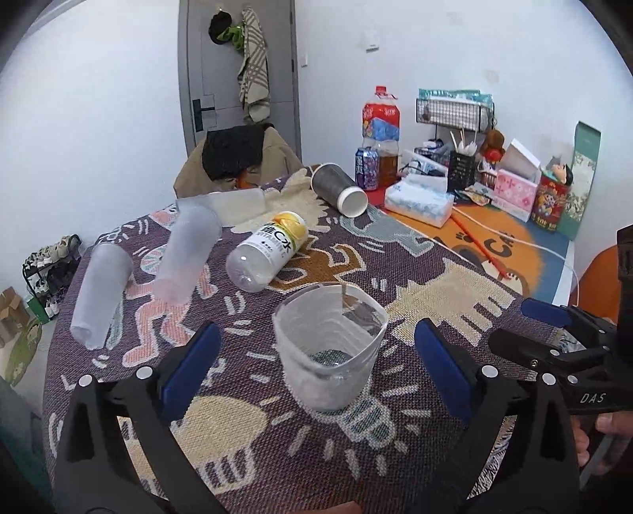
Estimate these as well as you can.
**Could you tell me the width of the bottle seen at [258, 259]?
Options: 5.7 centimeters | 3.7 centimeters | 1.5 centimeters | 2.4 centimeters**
5.7 centimeters

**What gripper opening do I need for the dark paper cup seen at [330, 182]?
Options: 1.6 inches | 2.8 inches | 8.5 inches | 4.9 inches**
2.8 inches

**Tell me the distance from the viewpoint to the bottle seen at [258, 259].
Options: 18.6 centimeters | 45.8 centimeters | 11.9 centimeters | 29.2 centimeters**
29.2 centimeters

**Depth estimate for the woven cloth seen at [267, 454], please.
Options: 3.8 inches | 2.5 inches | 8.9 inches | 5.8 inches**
5.8 inches

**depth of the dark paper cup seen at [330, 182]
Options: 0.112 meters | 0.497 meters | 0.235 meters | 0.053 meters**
0.497 meters

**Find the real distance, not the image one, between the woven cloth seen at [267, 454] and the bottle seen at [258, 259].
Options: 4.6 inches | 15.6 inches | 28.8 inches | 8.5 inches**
8.5 inches

